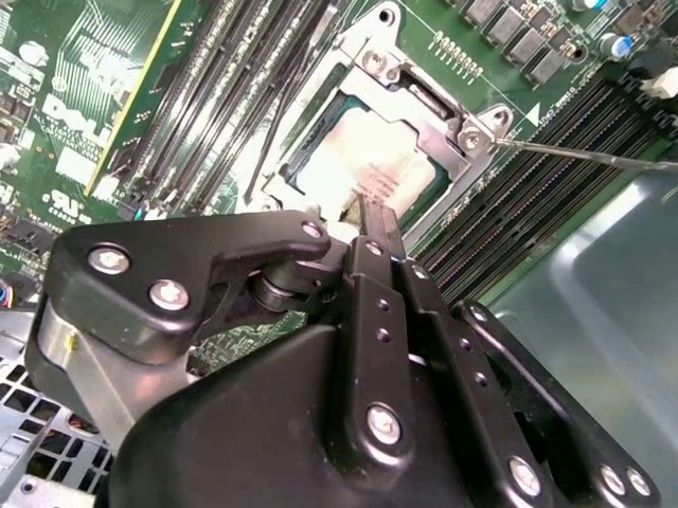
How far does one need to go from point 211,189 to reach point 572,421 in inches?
5.75

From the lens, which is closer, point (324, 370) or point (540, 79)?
point (324, 370)

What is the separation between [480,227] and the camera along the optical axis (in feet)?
0.593

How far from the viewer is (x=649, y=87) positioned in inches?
5.52

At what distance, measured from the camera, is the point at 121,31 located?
5.70 inches

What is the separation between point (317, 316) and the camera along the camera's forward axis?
11.6cm

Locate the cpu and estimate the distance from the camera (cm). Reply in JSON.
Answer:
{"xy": [366, 159], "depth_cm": 16.0}

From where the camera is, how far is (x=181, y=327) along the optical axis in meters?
0.071

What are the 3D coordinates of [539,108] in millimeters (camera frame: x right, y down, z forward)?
(76, -54, 158)

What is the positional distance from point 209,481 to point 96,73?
0.504ft

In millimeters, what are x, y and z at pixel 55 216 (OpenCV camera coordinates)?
(-123, -15, 181)

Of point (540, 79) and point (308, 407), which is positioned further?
point (540, 79)

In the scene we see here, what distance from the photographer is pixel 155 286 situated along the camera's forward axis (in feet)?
0.243

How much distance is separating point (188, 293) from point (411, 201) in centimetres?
11.2

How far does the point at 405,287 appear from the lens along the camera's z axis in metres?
0.121

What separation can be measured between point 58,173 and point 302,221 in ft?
0.390

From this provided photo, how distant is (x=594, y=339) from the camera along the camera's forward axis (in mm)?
153

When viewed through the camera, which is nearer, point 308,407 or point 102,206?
point 308,407
